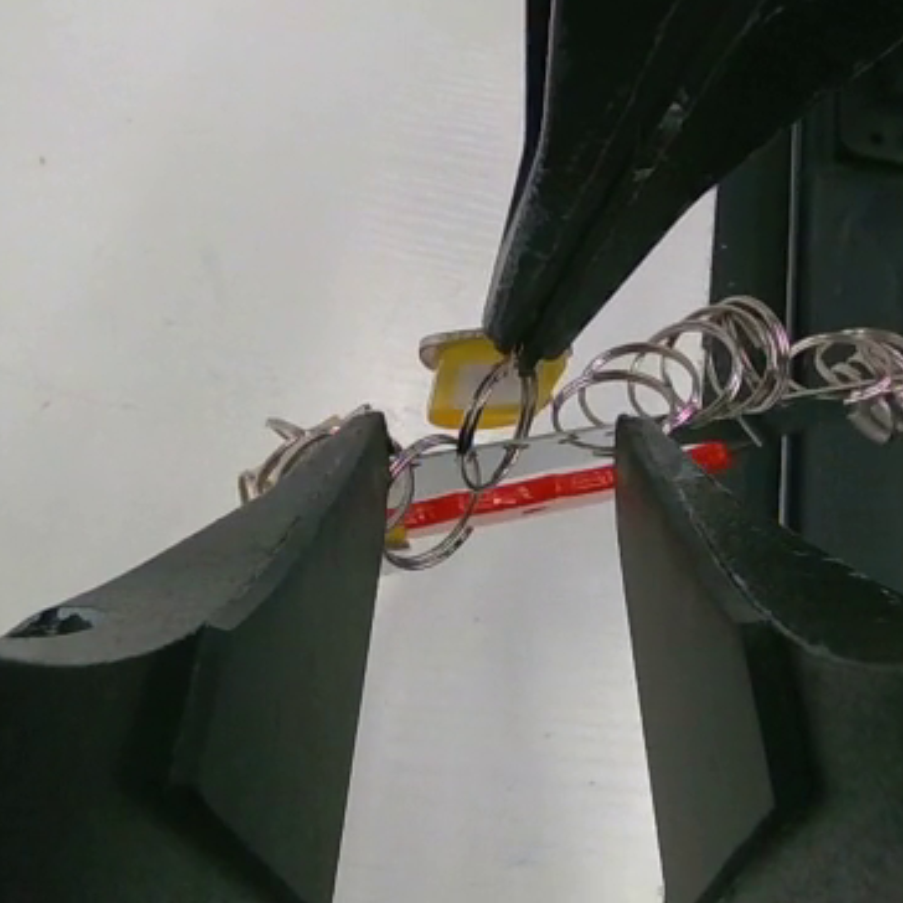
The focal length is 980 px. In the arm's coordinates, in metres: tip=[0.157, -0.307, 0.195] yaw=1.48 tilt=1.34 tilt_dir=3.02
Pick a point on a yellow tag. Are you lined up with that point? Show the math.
Yellow tag: at (457, 353)
Spot straight below the gripper: (438, 627)
Offset right in the image: about -0.006 m
Offset up in the image: about 0.014 m
Image right, in the arm's axes = (cos(yaw), sin(yaw)) = (cos(1.48), sin(1.48)) = (0.091, 0.996)
Image up, in the arm's axes = (-sin(yaw), cos(yaw)) = (-0.996, 0.091)
Move = offset right * image right + offset up * image up = -0.006 * (0.091, 0.996) + 0.014 * (-0.996, 0.091) = (-0.014, -0.005) m
Target = tip + move = (0.157, -0.307) + (-0.014, -0.005) = (0.143, -0.312) m
Length of the move = sqrt((-0.014)^2 + (-0.005)^2) = 0.015 m
Lined up (within 0.02 m)? 0.015 < 0.02, so yes
